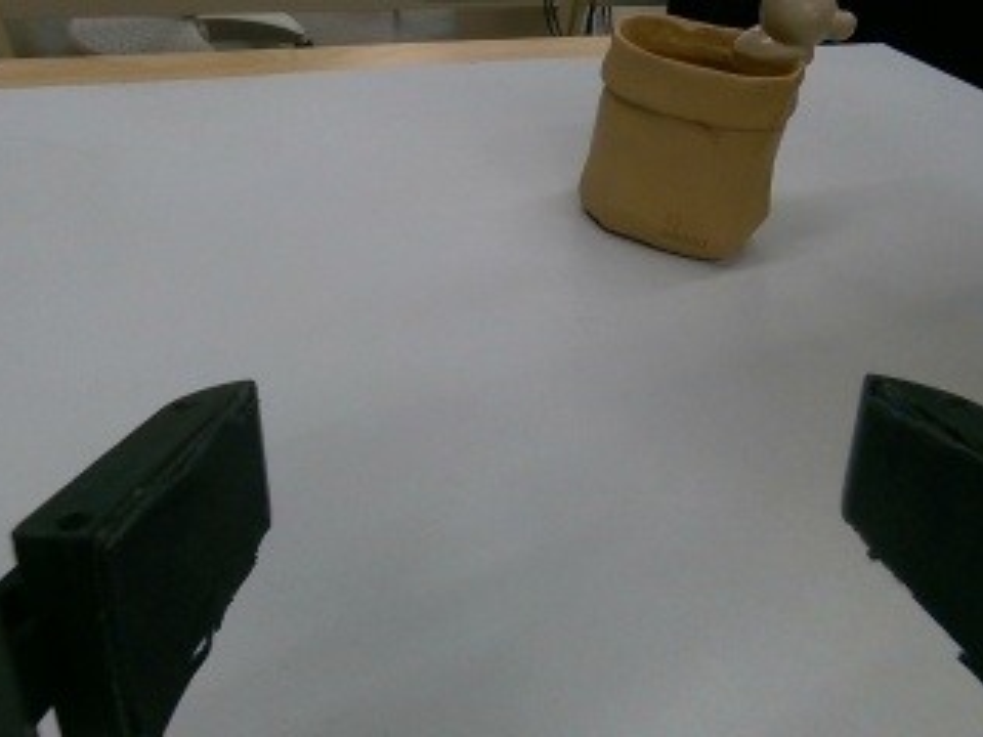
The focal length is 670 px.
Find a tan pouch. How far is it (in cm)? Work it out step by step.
Pixel: (695, 102)
Endpoints: (599, 113), (772, 158)
Size in the image = sqrt((772 - 599)^2 + (158 - 113)^2) = 179 px
Physical size ≈ 7.0 cm
Depth = focal length * physical size / size in the image = 670 * 7.0 / 179 = 26.2 cm
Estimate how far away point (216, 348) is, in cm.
21.6
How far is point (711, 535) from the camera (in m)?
0.187
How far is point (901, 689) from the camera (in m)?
0.161
